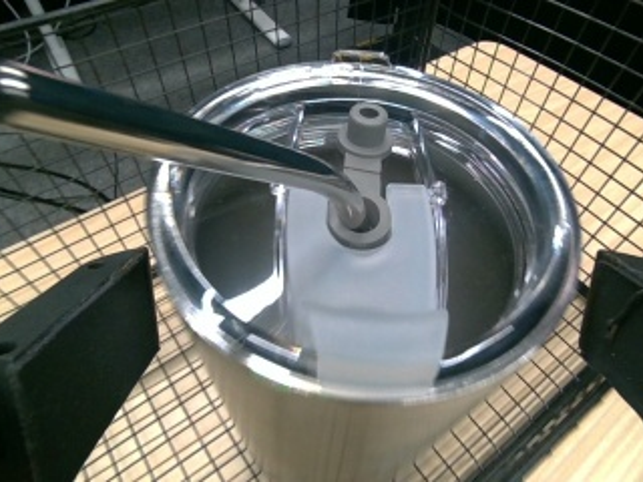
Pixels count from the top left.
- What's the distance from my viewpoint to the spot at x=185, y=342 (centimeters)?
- Along the camera's viewing axis, the spot at x=185, y=342 is 27.3 centimeters out.
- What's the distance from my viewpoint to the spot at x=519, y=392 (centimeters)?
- Along the camera's viewing axis, the spot at x=519, y=392 is 24.8 centimeters out.
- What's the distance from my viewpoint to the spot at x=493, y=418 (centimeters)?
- Along the camera's viewing axis, the spot at x=493, y=418 is 23.9 centimeters out.
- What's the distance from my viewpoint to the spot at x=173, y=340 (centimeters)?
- Along the camera's viewing axis, the spot at x=173, y=340 is 27.3 centimeters out.
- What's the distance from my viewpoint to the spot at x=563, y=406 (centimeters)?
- Along the camera's viewing axis, the spot at x=563, y=406 is 23.6 centimeters out.
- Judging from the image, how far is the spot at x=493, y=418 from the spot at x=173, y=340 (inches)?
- The 3D distance between the spot at x=493, y=418 and the spot at x=173, y=340 comes to 7.6 inches.
